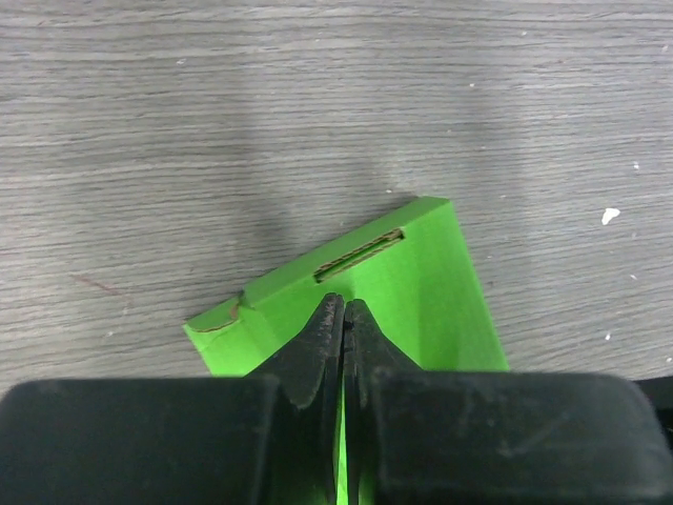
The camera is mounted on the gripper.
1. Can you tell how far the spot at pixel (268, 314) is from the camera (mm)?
It's about 151 mm away.
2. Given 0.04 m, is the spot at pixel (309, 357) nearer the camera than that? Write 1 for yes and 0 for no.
0
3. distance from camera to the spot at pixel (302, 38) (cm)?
16.4 cm or so.
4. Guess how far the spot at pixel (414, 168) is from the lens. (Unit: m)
Its depth is about 0.184 m.
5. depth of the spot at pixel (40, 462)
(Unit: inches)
I'd say 1.2 in.
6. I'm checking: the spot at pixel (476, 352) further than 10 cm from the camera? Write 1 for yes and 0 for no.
1
